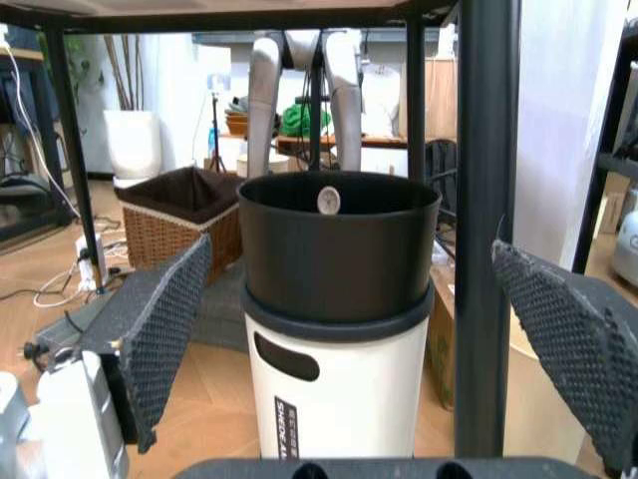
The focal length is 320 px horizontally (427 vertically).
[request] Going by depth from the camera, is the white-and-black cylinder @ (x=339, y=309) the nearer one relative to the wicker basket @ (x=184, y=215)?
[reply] yep
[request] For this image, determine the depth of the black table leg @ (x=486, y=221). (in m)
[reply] 0.259
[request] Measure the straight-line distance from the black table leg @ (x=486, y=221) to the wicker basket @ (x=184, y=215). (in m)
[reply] 0.962
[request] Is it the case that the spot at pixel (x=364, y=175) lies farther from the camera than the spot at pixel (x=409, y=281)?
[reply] yep
